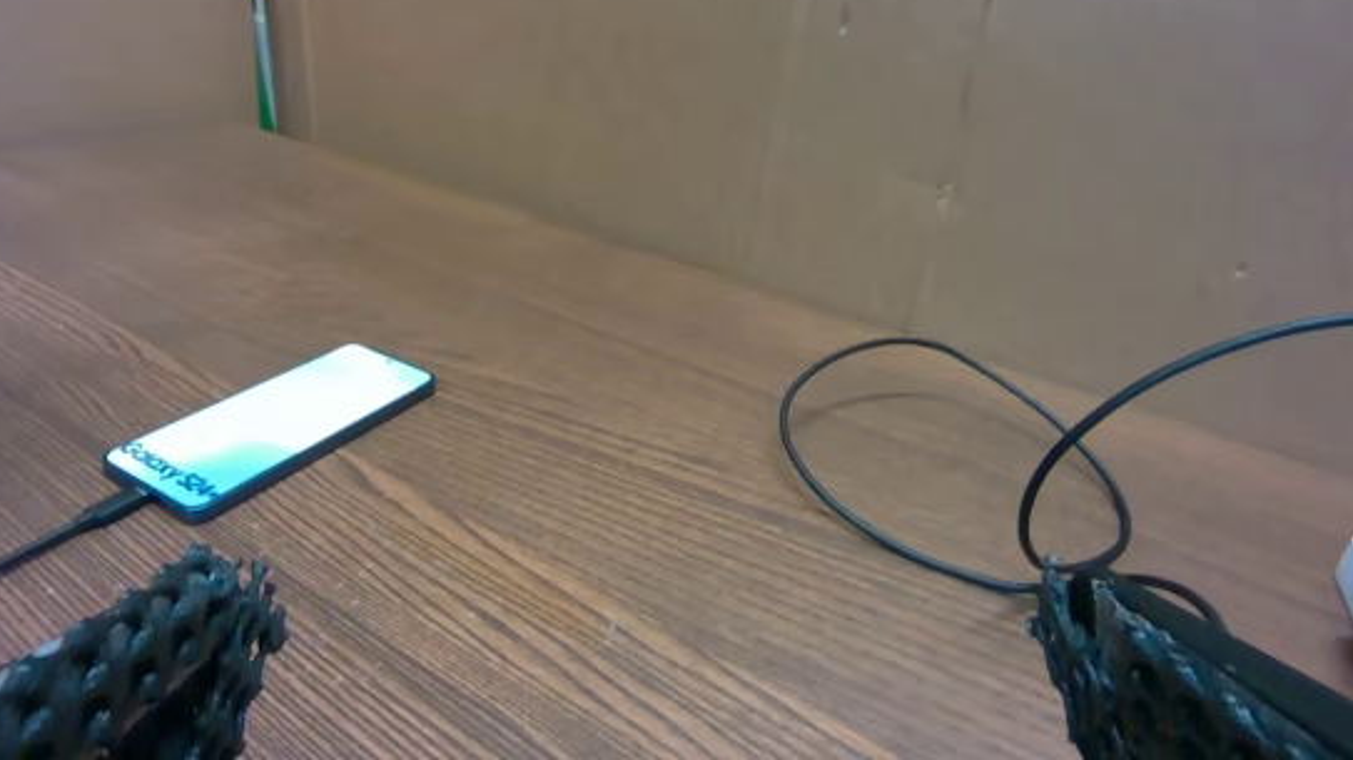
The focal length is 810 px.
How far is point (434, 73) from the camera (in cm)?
87.4
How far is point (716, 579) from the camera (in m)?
0.370
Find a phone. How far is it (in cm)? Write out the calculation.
Position in the image: (225, 449)
Opposite edges: (147, 490), (418, 369)
Apparent size = sqrt((418 - 147)**2 + (490 - 369)**2) = 297 px
Physical size ~ 15.4 cm
Depth = focal length * physical size / apparent size = 810 * 15.4 / 297 = 42.0 cm
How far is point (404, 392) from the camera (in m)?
0.468
